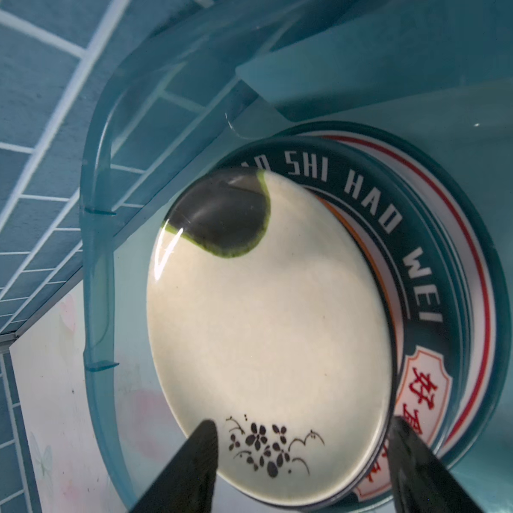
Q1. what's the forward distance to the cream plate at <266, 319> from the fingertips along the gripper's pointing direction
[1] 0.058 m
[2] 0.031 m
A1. 1

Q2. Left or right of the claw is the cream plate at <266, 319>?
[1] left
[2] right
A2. 1

